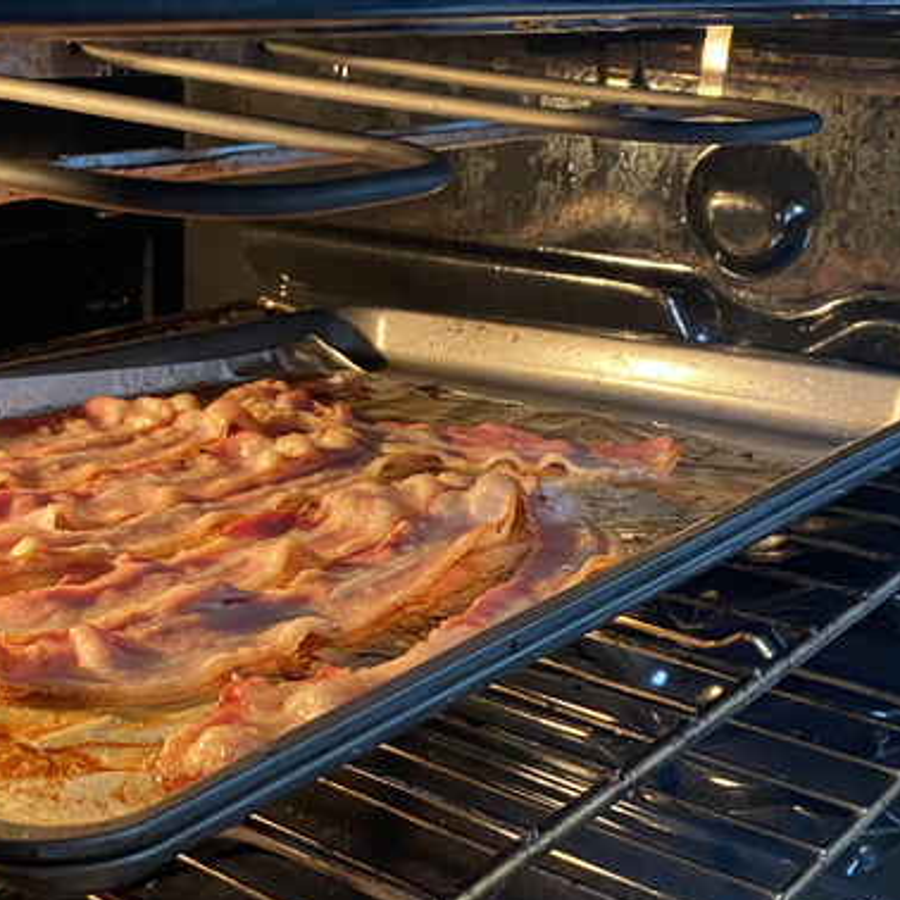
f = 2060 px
What's the depth of the round metal fitting at pixel (753, 208) in this frame in mm?
=> 743
What distance separates the spot at pixel (120, 427) from the camera in mm?
=> 760
Checking: how far is the spot at pixel (303, 272) from my camera right now in mm?
=> 895
Is the spot at pixel (186, 375) less than 400 mm from the camera? Return a boolean.
=> false
Give me the range from the camera to the spot at pixel (589, 172). Answer in mm.
=> 779
If I drew a straight line from the spot at pixel (120, 427) to the round metal fitting at pixel (753, 208), how long would it be in mm?
=> 242
